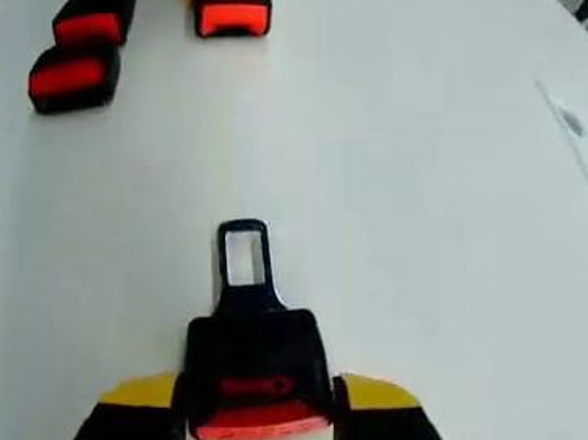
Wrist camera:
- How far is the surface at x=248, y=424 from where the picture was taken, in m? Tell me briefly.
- From the lens, the surface at x=248, y=424 is about 0.096 metres away.
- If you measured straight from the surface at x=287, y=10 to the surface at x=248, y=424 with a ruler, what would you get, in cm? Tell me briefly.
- Straight-line distance, the surface at x=287, y=10 to the surface at x=248, y=424: 26.7 centimetres.
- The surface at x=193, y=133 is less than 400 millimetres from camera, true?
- yes
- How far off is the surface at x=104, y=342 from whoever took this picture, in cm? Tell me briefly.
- Relative to the camera, the surface at x=104, y=342 sits at a depth of 12.0 centimetres.
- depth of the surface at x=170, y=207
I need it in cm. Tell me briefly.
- The distance from the camera to the surface at x=170, y=207 is 14.9 centimetres.
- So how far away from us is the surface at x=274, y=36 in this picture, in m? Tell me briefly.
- From the lens, the surface at x=274, y=36 is about 0.214 metres away.
